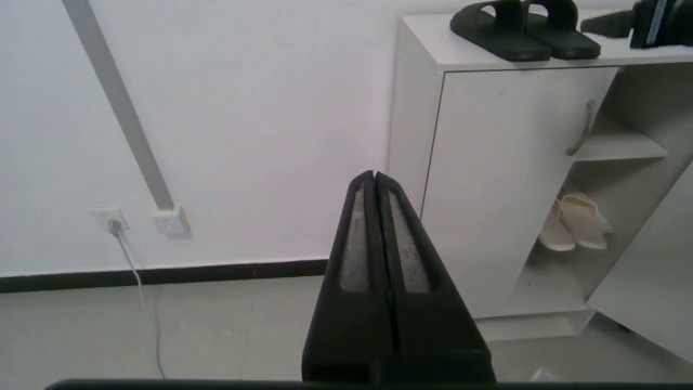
How much is the distance from the surface at column 458, row 272 to the surface at column 360, row 75?
Answer:
approx. 44.3 centimeters
For this image, determine the depth of the surface at column 191, row 312.
Answer:
approx. 98.1 centimeters
What distance is the surface at column 458, row 272 from the camera at?
Answer:
approx. 70.5 centimeters
Determine whether the surface at column 100, row 225 is positioned farther from the camera than the surface at column 296, row 135.
Answer:
yes
Depth to the surface at column 54, row 167, please.
Answer:
approx. 78.8 centimeters
Measure how far the surface at column 54, row 167 and the surface at column 100, row 225 are from each other.
Answer:
approx. 18.0 centimeters
How far is the surface at column 522, row 372 from me, looking through this camera?
Answer:
approx. 89.2 centimeters
